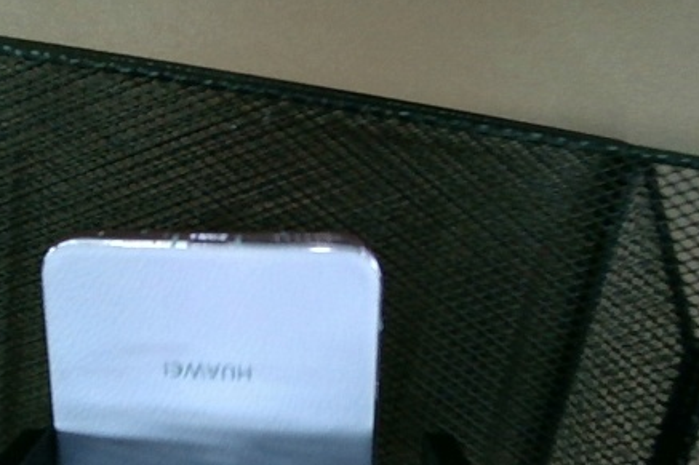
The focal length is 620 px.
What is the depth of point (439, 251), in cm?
21.4
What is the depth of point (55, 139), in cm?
20.6
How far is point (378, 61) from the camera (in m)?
0.201
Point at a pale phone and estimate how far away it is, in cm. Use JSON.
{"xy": [213, 413], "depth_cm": 13.3}
